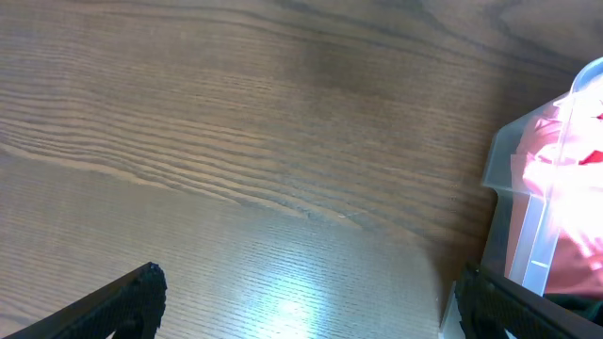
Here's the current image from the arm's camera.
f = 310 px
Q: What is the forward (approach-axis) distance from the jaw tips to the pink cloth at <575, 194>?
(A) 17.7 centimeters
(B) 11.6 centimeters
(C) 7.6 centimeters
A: B
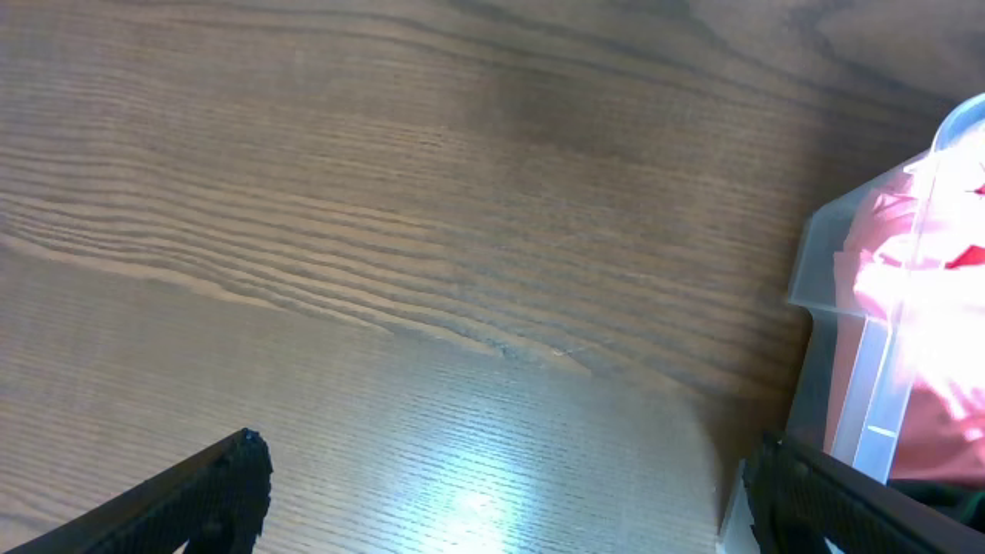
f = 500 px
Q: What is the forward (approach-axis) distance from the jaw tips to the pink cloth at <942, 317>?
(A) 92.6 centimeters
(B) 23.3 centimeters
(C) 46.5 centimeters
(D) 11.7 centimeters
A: D
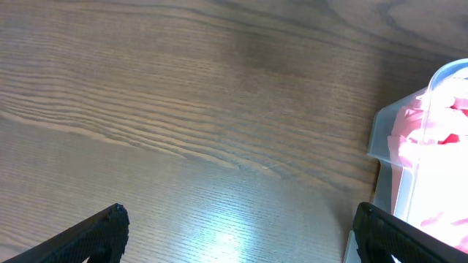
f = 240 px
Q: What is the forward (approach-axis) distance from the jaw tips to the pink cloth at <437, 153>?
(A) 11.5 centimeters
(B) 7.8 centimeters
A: A
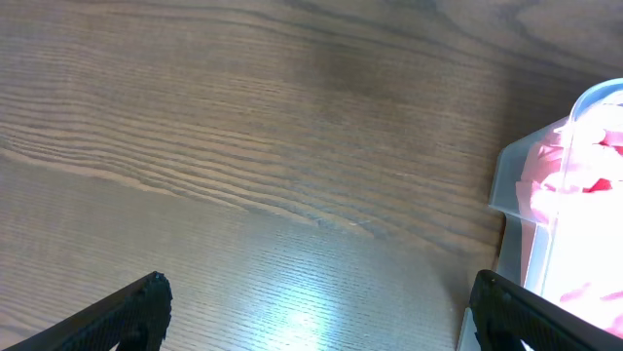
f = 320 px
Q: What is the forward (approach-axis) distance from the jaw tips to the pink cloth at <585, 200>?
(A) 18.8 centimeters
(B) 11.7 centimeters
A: B
